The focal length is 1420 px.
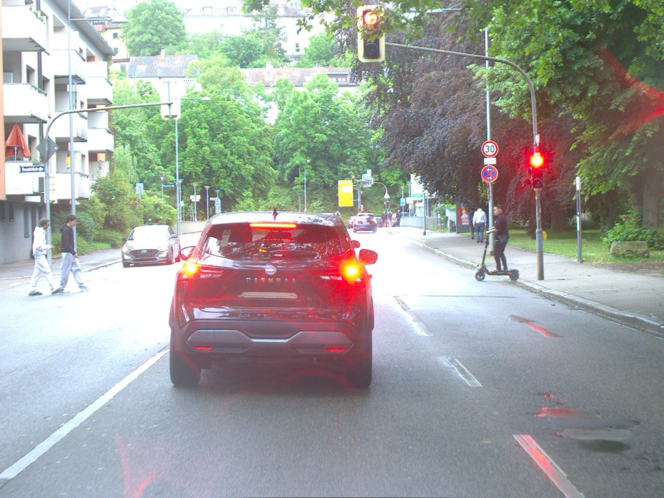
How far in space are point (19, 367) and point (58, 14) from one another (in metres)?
49.2

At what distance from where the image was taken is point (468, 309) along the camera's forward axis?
82.9 ft

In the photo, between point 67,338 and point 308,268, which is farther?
point 67,338

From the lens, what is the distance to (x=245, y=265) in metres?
12.1

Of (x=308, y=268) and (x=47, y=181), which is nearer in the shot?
(x=308, y=268)

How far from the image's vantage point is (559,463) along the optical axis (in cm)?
914

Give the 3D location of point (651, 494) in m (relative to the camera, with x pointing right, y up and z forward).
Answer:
(1.82, -1.39, 8.11)

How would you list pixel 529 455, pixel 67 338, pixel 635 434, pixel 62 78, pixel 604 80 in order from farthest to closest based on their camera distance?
1. pixel 62 78
2. pixel 604 80
3. pixel 67 338
4. pixel 635 434
5. pixel 529 455

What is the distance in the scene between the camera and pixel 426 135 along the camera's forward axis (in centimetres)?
7528

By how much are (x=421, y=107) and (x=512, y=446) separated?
2409 inches

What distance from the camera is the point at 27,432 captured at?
10.3m

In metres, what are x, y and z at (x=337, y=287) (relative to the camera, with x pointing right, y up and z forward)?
(0.05, -0.33, 12.17)

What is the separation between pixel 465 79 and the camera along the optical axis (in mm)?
60634

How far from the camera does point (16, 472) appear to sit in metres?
8.66

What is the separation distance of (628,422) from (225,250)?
365cm

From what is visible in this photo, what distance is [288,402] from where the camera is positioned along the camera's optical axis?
473 inches

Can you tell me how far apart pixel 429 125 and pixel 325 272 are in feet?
189

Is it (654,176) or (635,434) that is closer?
(635,434)

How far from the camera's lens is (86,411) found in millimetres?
11330

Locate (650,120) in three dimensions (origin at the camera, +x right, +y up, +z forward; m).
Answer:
(10.00, 3.98, 44.50)

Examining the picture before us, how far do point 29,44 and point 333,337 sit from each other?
43.3 metres

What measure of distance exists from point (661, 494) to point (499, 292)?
73.9 ft

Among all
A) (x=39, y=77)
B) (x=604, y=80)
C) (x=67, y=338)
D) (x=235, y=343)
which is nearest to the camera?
(x=235, y=343)
